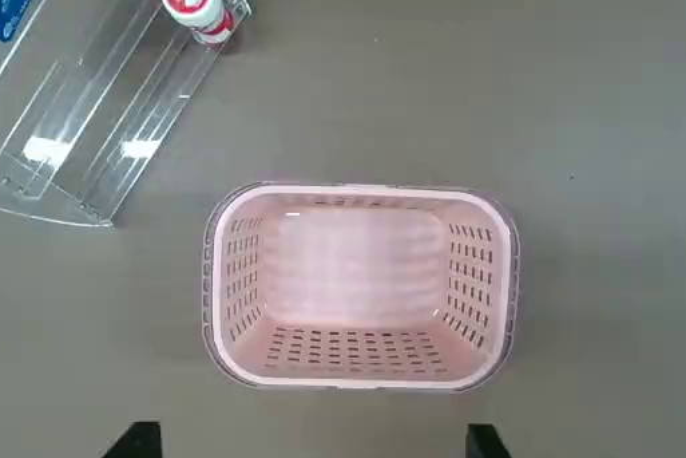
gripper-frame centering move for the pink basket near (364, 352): Right by 0.024 m; down by 0.107 m
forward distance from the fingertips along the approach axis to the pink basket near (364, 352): 0.429 m
